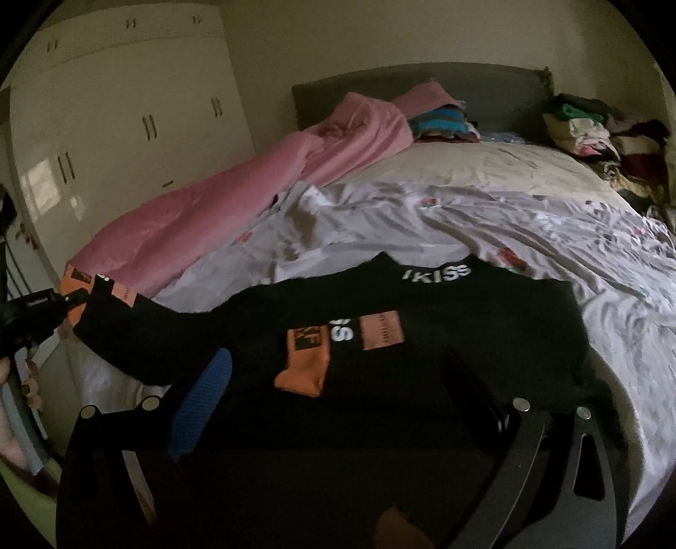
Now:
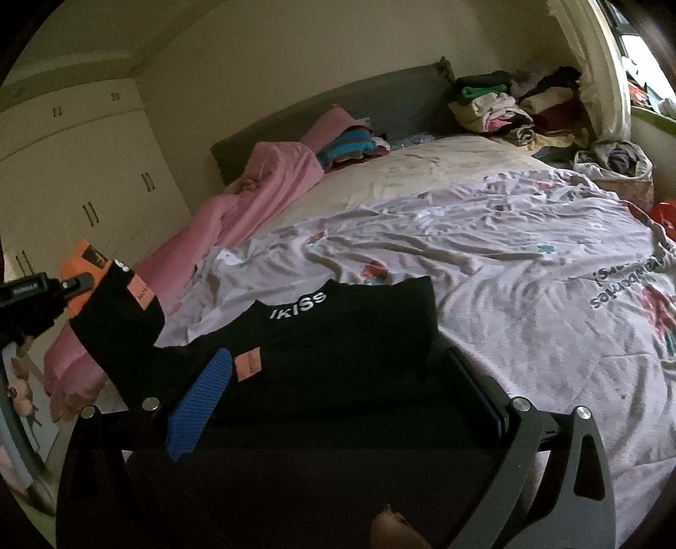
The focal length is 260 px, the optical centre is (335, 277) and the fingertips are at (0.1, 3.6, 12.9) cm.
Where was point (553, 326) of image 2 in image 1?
[651, 361]
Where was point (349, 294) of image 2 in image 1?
[494, 276]
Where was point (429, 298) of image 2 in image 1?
[575, 304]
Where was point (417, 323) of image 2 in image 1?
[571, 327]
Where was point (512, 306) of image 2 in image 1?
[626, 334]
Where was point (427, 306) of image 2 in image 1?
[576, 312]
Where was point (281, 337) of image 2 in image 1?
[421, 306]
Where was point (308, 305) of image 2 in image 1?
[452, 276]
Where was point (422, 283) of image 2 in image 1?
[565, 287]
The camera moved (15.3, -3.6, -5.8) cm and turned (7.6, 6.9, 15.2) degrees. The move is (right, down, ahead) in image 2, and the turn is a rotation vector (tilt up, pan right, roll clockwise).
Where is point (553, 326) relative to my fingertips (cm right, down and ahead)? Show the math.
Match in image 1: (651, 361)
Lens distortion: too large to triangulate
Depth ≈ 20.4 cm
Right of the camera ≈ 23.6 cm
Down from the camera ≈ 5.3 cm
From the fingertips = (right, down, depth) − fingertips = (23.6, 5.3, 20.4) − (0.1, 3.6, 12.9) = (23.5, 1.7, 7.5) cm
Between the fingers? no
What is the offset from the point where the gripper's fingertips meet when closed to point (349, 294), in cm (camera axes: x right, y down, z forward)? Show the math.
Match in image 1: (494, 276)
Lens distortion: too large to triangulate
Depth ≈ 37.1 cm
Right of the camera = (x − centre x) × depth ÷ focal length = (349 − 335) × 37.1 ÷ 260 = 2.0 cm
Down from the camera = (y − centre y) × depth ÷ focal length = (294 − 277) × 37.1 ÷ 260 = 2.4 cm
From the fingertips = (right, down, depth) − fingertips = (2.0, 2.4, 37.1) − (0.1, 3.6, 12.9) = (1.9, -1.2, 24.2) cm
Between the fingers? no
